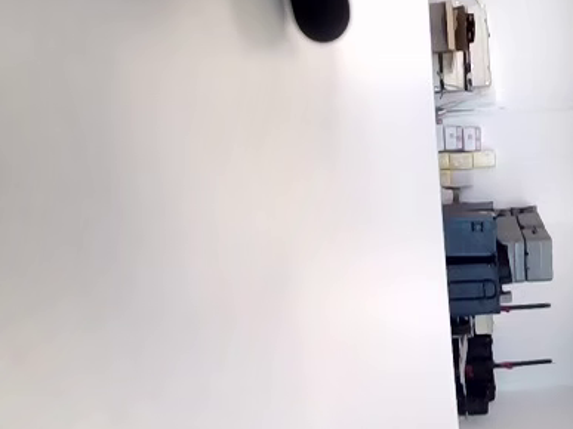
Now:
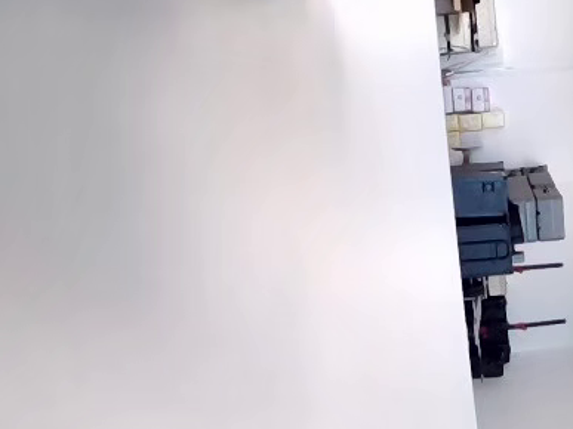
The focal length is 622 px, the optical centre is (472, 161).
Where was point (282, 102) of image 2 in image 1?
[295, 207]
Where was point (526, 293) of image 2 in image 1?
[512, 333]
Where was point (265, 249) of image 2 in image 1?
[282, 355]
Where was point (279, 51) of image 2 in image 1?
[293, 156]
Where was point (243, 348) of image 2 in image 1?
out of view
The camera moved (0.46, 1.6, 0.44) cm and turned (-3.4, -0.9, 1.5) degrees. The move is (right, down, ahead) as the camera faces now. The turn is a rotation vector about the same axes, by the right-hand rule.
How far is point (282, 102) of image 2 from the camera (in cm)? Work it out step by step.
Same point in image 1: (295, 207)
Lens distortion: too large to triangulate
Depth by eye ≈ 13.0 cm
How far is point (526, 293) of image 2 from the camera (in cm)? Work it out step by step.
Same point in image 1: (512, 333)
Lens distortion: small
Corrected for the turn = (512, 333) rotated by (3.4, 0.9, -1.5) degrees = (525, 293)
Shift in x = 525 - 526 = -1 px, too small to triangulate
Depth by eye ≈ 495.9 cm
